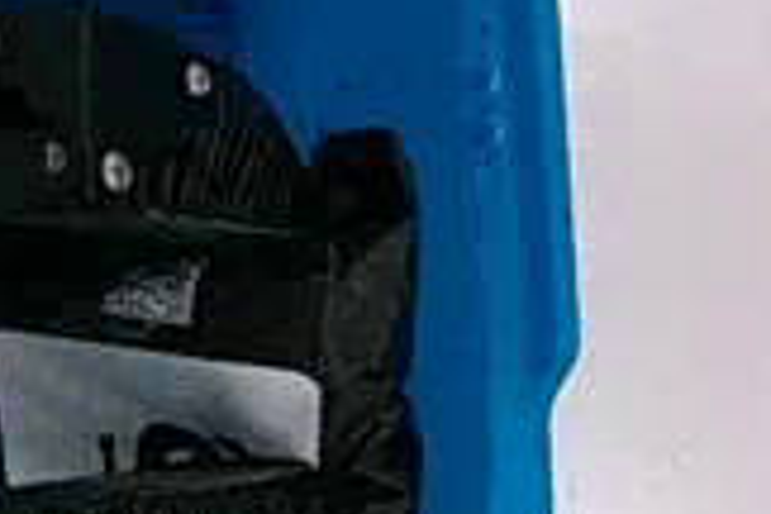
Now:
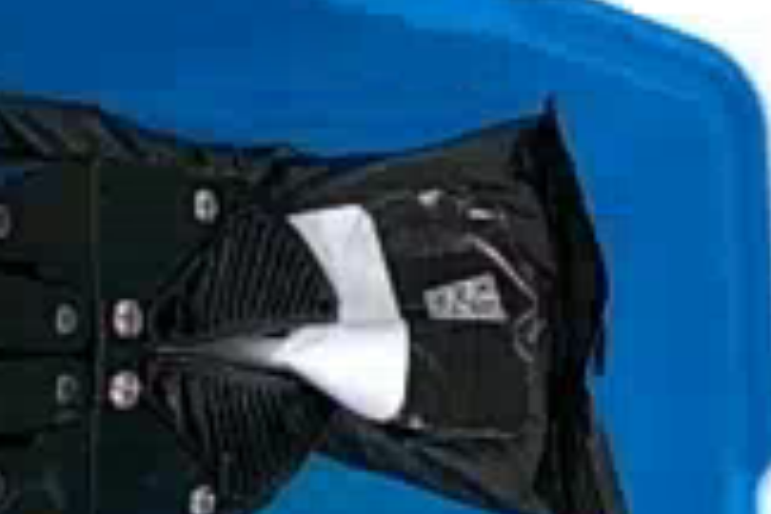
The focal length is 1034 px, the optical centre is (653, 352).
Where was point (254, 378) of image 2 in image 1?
moved
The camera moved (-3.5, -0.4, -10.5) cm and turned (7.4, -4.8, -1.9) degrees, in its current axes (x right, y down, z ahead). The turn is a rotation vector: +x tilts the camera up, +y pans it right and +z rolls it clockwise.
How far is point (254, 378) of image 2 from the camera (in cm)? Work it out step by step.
In image 1: it moved, so can't triangulate
Depth ≈ 15.7 cm
